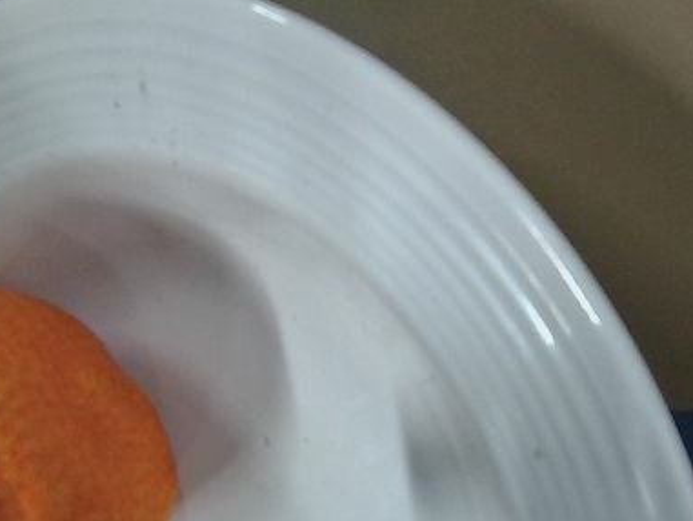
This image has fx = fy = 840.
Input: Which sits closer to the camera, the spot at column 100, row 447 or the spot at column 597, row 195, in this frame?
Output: The spot at column 597, row 195.
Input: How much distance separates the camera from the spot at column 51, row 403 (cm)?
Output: Its depth is about 16.7 cm.
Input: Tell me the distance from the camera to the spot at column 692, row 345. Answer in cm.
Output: About 13.4 cm.
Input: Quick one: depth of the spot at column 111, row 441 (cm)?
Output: Approximately 17.3 cm.
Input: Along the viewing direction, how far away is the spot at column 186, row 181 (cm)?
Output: Approximately 15.5 cm.
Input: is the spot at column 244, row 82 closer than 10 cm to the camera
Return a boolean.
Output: False
